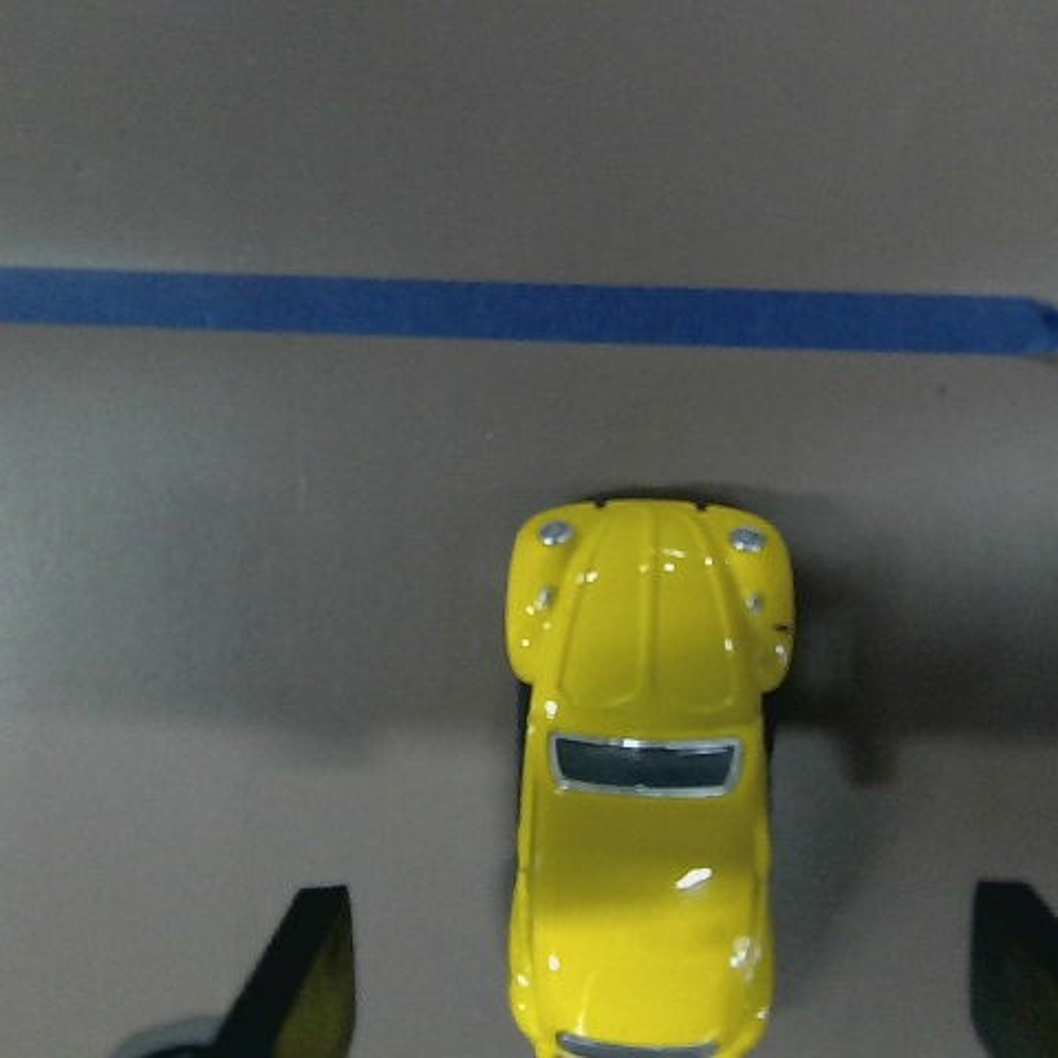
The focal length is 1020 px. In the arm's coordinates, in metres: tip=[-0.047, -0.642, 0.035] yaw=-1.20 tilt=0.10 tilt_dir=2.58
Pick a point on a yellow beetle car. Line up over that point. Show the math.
Yellow beetle car: at (642, 774)
Where the gripper would land: (666, 899)
Offset right in the image ≈ -0.004 m
Offset up in the image ≈ 0.020 m
Image right, in the arm's axes = (cos(yaw), sin(yaw)) = (cos(-1.20), sin(-1.20)) = (0.362, -0.932)
Image up, in the arm's axes = (-sin(yaw), cos(yaw)) = (0.932, 0.362)
Move = offset right · image right + offset up · image up = -0.004 · (0.362, -0.932) + 0.020 · (0.932, 0.362) = (0.017, 0.011) m
Goal = tip + move = (-0.047, -0.642) + (0.017, 0.011) = (-0.030, -0.631) m
Length of the move = √(0.017² + 0.011²) = 0.02025 m
Already lined up (within 0.02 m)? 0.02025 ≥ 0.02, so no
